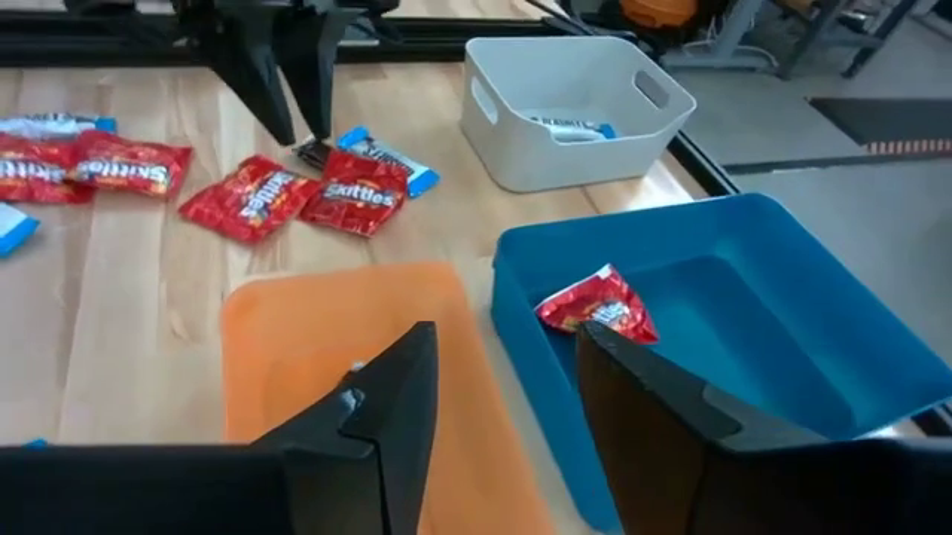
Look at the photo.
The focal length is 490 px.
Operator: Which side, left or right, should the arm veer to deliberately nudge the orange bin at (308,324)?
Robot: left
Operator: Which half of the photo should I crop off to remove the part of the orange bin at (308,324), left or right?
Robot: left
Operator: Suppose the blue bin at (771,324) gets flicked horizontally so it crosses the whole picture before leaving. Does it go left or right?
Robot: left
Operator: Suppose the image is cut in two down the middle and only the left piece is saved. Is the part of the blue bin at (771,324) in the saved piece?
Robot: no
